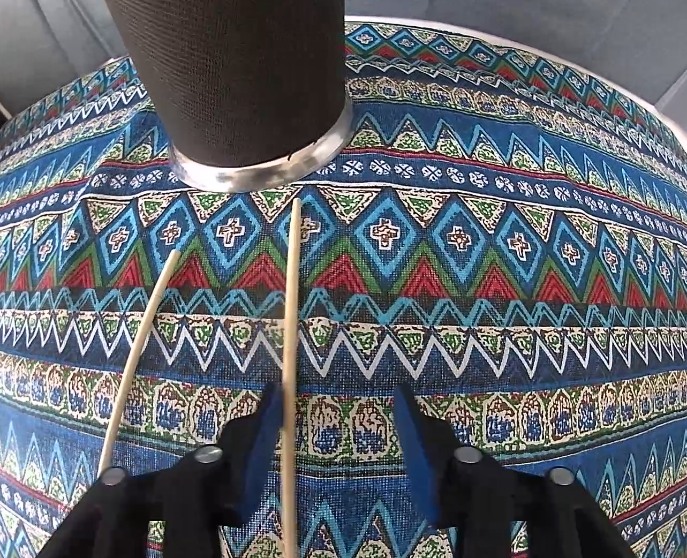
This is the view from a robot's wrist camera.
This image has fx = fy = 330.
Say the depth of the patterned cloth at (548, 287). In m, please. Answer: 0.149 m.
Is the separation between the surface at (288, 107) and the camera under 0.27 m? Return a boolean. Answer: True
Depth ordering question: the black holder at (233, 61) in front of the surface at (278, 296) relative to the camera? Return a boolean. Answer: True
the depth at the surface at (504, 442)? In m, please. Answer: 0.119 m.
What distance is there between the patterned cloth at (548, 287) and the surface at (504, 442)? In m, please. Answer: 0.082 m.
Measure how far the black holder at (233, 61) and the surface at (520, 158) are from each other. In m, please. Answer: 0.177 m.
